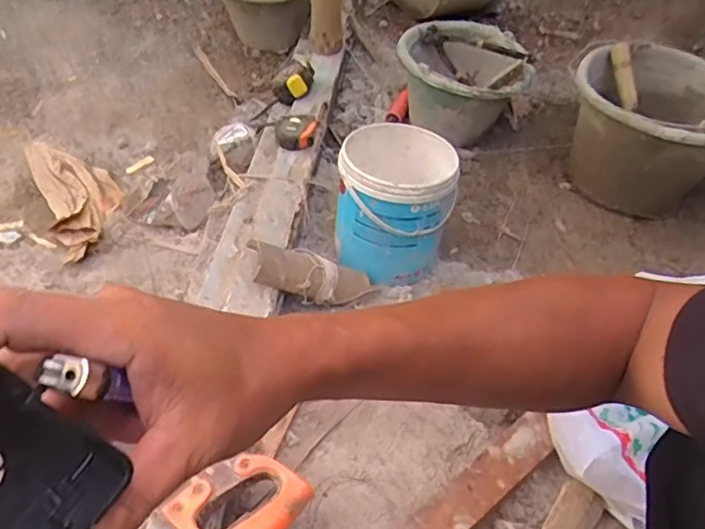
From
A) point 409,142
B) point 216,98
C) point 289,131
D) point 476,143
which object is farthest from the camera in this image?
point 216,98

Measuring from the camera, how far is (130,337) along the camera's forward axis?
224 mm

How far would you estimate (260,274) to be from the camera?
78.8 centimetres

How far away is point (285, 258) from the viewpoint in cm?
80.5

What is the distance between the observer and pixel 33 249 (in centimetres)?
96.2

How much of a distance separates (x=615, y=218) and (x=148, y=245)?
76.4cm

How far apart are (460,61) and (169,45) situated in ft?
2.230

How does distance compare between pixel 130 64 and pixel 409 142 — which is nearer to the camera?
pixel 409 142

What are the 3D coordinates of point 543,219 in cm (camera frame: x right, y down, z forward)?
(31.6, -7.5, 99.1)

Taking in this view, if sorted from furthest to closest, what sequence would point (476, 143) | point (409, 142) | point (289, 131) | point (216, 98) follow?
point (216, 98) > point (476, 143) > point (289, 131) > point (409, 142)

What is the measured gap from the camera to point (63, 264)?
938 millimetres

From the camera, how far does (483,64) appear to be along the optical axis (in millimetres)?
1156

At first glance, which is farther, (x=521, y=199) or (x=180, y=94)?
(x=180, y=94)

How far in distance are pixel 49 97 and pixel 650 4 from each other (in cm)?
134.1

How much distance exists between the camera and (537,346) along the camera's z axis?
13.23 inches

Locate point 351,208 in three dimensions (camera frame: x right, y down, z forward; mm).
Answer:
(-1, -81, 866)

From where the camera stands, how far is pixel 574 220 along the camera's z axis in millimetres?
988

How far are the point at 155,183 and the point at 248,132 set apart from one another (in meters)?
0.185

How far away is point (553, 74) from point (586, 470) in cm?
91.3

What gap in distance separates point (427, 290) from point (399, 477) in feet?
1.043

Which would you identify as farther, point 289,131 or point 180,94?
point 180,94

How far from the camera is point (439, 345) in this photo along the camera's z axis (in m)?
0.316

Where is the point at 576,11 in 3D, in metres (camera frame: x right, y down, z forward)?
(0.631, -0.713, 1.690)
